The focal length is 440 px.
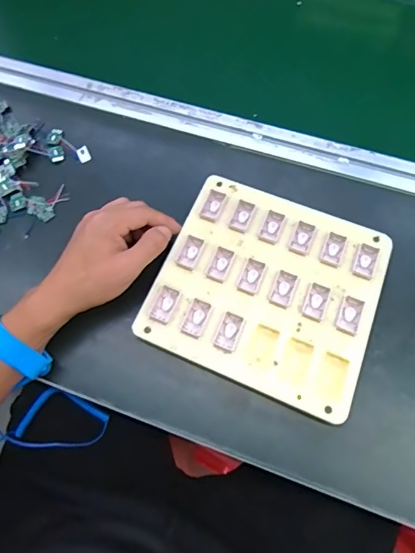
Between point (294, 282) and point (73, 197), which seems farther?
point (73, 197)

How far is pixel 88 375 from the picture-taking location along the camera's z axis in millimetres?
435

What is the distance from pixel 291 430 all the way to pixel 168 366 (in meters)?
0.12

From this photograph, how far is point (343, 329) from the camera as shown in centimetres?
40.1

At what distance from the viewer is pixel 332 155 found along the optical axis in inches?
18.93

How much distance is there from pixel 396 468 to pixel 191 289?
22.8 cm

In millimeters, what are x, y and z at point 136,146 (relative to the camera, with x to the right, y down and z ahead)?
(-84, -155, 507)

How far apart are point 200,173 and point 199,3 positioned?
467 millimetres

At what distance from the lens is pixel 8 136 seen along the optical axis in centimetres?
50.5

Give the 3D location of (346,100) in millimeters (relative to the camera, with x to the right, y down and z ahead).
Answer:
(292, -369, 853)

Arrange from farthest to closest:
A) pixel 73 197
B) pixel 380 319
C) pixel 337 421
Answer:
pixel 73 197, pixel 380 319, pixel 337 421

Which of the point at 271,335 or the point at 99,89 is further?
the point at 99,89

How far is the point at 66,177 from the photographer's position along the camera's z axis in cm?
49.8

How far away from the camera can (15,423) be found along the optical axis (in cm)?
54.2

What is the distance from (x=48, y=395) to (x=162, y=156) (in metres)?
0.29

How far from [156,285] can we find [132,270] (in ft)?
0.09

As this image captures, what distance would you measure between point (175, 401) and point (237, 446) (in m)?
0.07

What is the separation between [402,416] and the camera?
401 mm

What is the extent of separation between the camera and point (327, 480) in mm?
397

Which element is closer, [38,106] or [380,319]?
[380,319]

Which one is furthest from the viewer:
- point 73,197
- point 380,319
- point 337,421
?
point 73,197

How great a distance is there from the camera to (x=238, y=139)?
0.50m

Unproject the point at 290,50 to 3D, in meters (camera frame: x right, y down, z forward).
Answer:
(0.158, -0.432, 0.765)
